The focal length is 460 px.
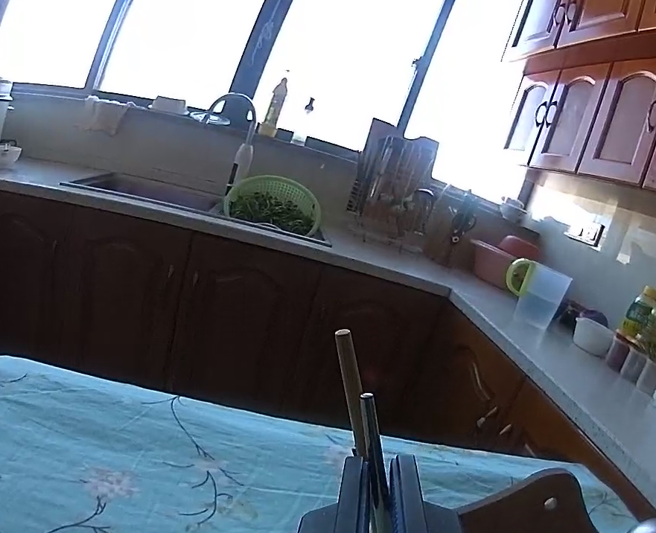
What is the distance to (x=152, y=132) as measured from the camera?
5.711 ft

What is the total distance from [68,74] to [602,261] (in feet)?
7.512

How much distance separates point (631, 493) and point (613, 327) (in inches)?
37.78

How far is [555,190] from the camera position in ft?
5.909

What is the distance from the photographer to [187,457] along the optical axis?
1.268 feet

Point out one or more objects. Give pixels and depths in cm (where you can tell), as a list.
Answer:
- flowered blue cloth [23, 499]: 26.5 cm
- wooden chopstick [351, 387]
- thin metal handle [370, 431]

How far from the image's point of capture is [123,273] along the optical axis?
1.244 metres

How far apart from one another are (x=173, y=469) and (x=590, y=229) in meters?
1.660

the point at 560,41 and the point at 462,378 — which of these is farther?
the point at 560,41

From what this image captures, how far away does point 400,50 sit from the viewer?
186.4 centimetres

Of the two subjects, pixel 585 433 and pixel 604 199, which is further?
pixel 604 199

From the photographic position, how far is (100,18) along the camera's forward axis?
164.1 centimetres

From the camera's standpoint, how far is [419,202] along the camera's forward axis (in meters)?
1.757

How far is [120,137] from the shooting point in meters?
1.724

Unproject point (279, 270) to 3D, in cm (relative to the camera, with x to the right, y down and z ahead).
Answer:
(-13.6, 1.0, 129.9)

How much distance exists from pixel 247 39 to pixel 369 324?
1297 millimetres

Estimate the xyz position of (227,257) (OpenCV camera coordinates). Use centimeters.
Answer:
(-28.0, -3.1, 127.5)

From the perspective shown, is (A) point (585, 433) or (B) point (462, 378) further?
(B) point (462, 378)
